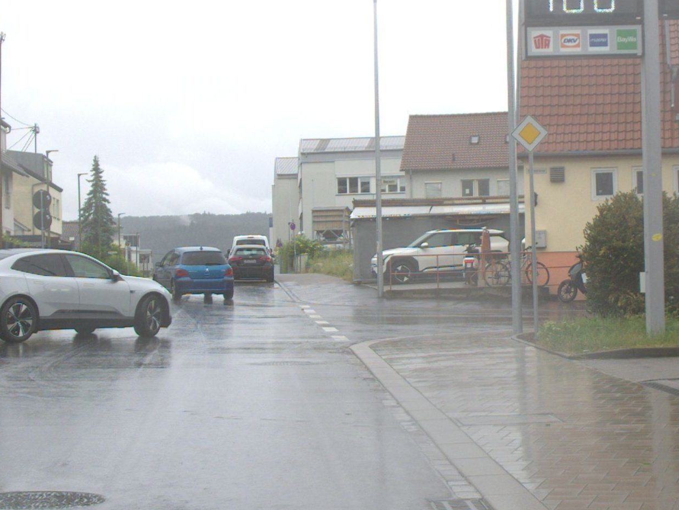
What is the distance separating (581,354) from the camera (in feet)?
77.5

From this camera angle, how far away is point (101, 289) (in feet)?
104

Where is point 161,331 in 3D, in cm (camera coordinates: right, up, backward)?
(-314, -133, -3291)

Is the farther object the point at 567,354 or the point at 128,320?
the point at 128,320

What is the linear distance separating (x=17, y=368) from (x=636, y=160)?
23.2 m

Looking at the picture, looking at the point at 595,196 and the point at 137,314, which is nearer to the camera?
the point at 137,314

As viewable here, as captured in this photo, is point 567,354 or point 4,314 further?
point 4,314

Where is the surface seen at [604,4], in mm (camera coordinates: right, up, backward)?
(3555, 3330, -25188)

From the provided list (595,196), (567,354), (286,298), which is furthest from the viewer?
(286,298)

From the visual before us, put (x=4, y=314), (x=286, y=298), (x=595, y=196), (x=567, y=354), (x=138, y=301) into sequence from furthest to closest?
(x=286, y=298) > (x=595, y=196) > (x=138, y=301) > (x=4, y=314) > (x=567, y=354)

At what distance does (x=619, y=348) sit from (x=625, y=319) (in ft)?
12.3

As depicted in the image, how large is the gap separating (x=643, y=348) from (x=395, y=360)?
3.36 metres

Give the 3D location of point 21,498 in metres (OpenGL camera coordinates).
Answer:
(-1.94, -1.48, -11.34)

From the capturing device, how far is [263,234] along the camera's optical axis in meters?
77.1

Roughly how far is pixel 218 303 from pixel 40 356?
2128cm

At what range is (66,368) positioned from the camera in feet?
103

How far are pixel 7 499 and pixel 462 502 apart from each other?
108 inches

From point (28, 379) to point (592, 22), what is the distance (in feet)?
37.6

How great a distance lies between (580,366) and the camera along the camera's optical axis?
78.6 feet

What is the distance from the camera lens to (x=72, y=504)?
11.3 m

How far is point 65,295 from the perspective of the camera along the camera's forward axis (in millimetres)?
31245

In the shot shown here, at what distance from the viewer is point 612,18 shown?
89.0 feet

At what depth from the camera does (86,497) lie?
1143 cm
